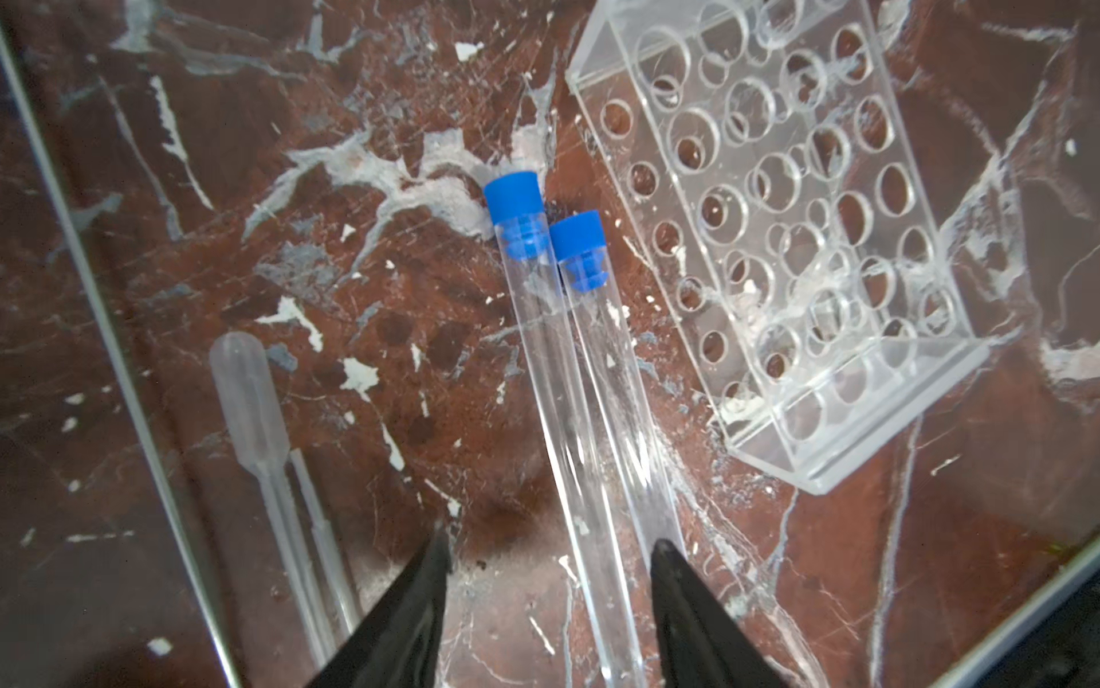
Give me the depth of the blue lid @ (513, 196). (in centimetres) No need to be exact.
=> The camera is separated from the blue lid @ (513, 196) by 11 centimetres.
